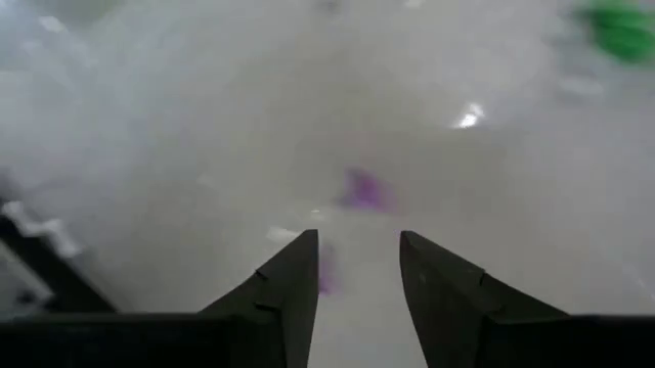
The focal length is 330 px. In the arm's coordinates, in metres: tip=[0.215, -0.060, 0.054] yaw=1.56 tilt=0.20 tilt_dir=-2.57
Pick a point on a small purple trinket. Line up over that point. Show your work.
Small purple trinket: at (364, 191)
Going straight down, the gripper lands at: (364, 201)
Gap right in the picture ≈ 0.000 m
Gap up in the picture ≈ 0.006 m
Picture right, in the arm's axes = (cos(yaw), sin(yaw)) = (cos(1.56), sin(1.56)) = (0.011, 1.000)
Picture up, in the arm's axes = (-sin(yaw), cos(yaw)) = (-1.000, 0.011)
Move = gap right * picture right + gap up * picture up = 0.000 * (0.011, 1.000) + 0.006 * (-1.000, 0.011) = (-0.006, 0.000) m
Target = tip + move = (0.215, -0.060) + (-0.006, 0.000) = (0.209, -0.060) m
Length of the move = sqrt((-0.006)^2 + 0.000^2) = 0.006 m
Lined up before the move (within 0.02 m)? 0.006 < 0.02, so yes
